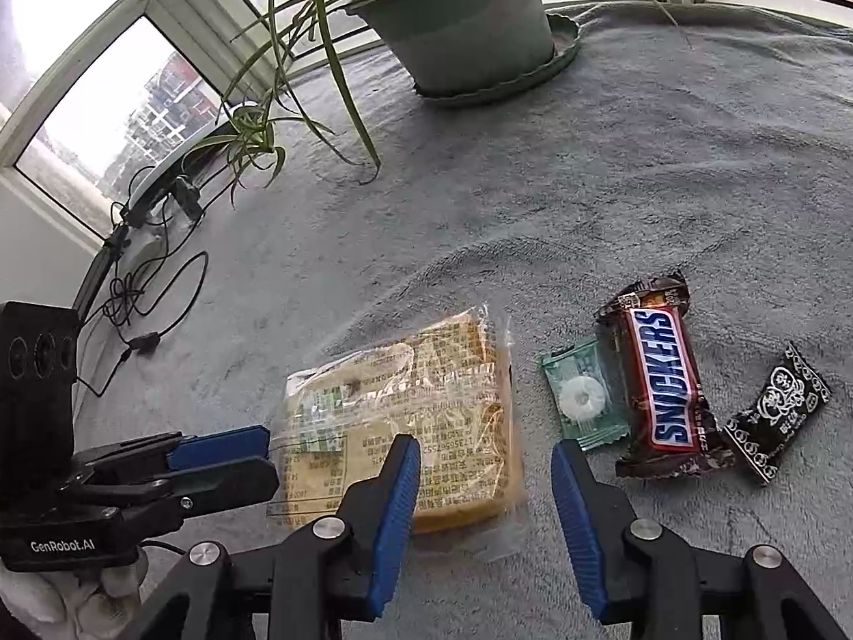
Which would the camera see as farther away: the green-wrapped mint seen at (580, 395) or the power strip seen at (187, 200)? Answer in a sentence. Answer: The power strip is further away.
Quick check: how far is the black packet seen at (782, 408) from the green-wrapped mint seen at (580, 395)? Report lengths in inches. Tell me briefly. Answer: Close to 3.1 inches.
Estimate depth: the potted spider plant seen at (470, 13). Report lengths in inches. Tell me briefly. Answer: Close to 8.5 inches.
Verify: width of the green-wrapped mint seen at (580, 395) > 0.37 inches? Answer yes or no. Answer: Yes
